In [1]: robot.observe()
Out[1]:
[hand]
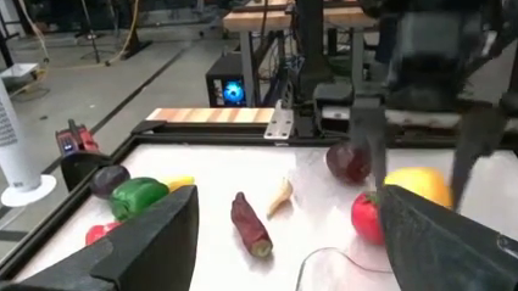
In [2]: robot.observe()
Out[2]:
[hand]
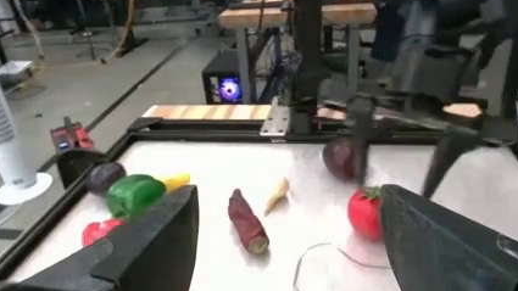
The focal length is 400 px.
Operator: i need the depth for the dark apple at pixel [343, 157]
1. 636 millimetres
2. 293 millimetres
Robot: 1. 636 millimetres
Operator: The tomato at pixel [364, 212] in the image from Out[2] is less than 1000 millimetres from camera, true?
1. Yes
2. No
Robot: 1. Yes
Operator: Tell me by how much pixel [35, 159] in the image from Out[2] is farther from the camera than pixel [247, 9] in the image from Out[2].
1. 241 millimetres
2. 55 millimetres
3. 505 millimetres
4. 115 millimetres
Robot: 3. 505 millimetres
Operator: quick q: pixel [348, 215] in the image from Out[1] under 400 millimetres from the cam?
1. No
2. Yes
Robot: 1. No
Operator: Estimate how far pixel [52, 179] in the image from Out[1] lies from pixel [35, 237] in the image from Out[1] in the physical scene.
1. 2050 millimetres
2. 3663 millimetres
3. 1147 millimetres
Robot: 1. 2050 millimetres
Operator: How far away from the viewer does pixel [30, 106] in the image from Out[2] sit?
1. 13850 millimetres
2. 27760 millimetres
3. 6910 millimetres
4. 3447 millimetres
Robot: 4. 3447 millimetres
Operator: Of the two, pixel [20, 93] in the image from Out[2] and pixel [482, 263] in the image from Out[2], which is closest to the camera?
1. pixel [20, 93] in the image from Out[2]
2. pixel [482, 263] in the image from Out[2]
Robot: 2. pixel [482, 263] in the image from Out[2]
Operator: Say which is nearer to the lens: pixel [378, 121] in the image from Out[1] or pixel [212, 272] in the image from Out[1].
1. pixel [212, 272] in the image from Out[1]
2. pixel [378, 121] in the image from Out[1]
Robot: 2. pixel [378, 121] in the image from Out[1]
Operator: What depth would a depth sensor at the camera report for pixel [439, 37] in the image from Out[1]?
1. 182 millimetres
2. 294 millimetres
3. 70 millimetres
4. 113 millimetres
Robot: 2. 294 millimetres
